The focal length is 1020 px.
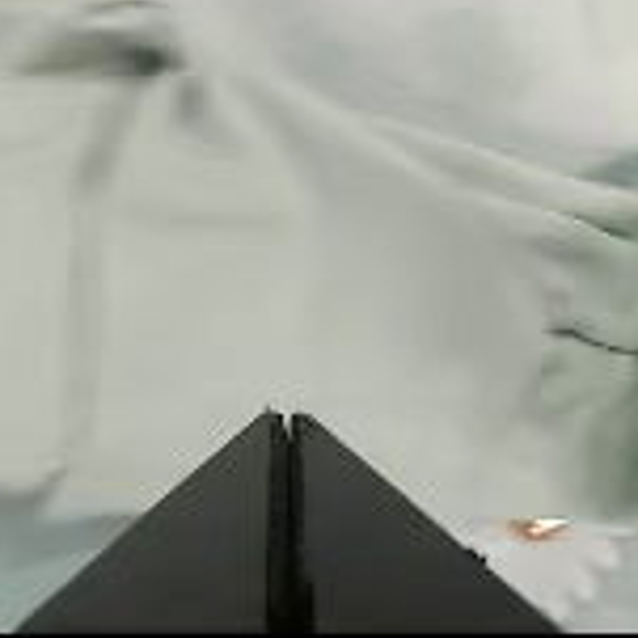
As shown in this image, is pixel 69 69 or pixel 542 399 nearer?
pixel 69 69

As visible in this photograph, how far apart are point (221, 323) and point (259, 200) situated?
0.150 ft

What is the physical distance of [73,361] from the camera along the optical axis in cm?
33.9

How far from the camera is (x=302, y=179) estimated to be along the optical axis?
1.203ft

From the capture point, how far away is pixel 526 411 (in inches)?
17.17

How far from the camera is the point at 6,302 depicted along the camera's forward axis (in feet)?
1.067

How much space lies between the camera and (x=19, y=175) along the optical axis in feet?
1.048

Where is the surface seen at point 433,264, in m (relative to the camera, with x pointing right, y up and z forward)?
(0.045, 0.022, 0.401)

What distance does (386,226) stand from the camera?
387mm

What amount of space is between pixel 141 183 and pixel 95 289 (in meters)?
0.039

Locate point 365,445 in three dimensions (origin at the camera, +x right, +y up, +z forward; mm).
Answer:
(18, -50, 400)

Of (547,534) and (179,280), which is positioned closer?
(179,280)

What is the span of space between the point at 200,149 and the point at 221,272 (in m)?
0.044

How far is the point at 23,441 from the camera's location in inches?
13.23

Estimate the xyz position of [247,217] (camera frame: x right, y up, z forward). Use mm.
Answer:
(-25, 36, 359)

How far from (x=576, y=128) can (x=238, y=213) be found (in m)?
0.156

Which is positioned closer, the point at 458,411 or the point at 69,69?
the point at 69,69

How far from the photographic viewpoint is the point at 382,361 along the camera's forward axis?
39.8 cm

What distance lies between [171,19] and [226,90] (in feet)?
0.099

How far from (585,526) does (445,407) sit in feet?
0.336

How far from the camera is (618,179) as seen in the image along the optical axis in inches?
17.29
